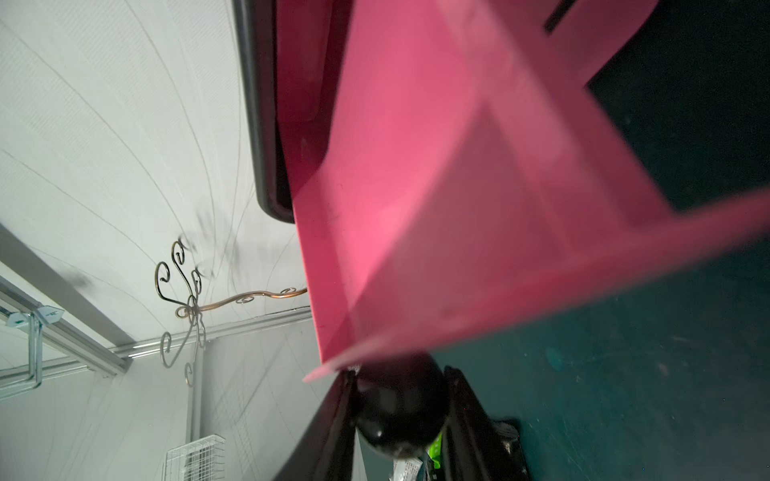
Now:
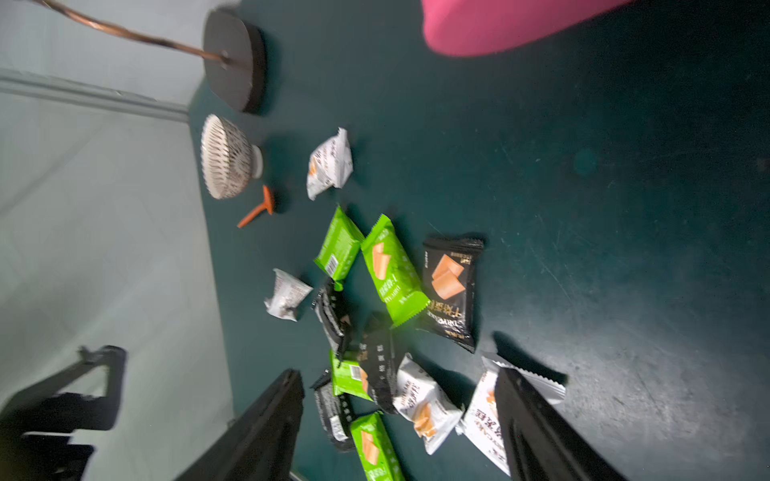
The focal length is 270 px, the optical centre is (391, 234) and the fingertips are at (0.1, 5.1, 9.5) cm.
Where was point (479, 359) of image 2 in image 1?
out of view
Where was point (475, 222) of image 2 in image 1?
[509, 408]
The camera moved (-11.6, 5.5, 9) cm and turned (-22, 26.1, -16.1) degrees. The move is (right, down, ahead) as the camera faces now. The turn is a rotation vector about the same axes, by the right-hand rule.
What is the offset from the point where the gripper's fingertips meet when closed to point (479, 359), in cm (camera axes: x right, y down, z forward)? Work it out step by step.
Same point in image 1: out of view, so can't triangulate
Depth by eye ≈ 21.3 cm
Right of the camera ≈ 6.9 cm
Down from the camera ≈ 9.2 cm
From the fingertips = (right, down, depth) − fingertips = (6.9, 9.2, 21.3) − (0.1, 5.1, 9.5) = (6.8, 4.1, 11.8) cm
Between the fingers? no
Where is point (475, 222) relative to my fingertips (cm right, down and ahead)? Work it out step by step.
Same point in image 1: (509, 408)
Lens distortion: small
With the camera's turn undone = (509, 408) rotated by (22, -26.1, 16.1) degrees = (343, 285)
Shift in x = 343 − 475 = -132 px
Pixels from centre = 343 − 391 = -48 px
Depth = (focal length × move right − pixels from centre × move ahead) / shift = (270 × (-11.6) − (-48) × 9) / (-132) = (-3132 − (-432)) / (-132) = -2700 / (-132) = 20.5 cm
Right of the camera = (x − centre x) × depth / focal length = (475 − 391) × 20.5 / 270 = 6.4 cm
Down from the camera = (y − centre y) × depth / focal length = (222 − 234) × 20.5 / 270 = -0.9 cm
From the fingertips = (right, down, depth) − fingertips = (6.4, -0.9, 20.5) − (0.1, 5.1, 9.5) = (6.3, -6.0, 11.0) cm
Between the fingers? no
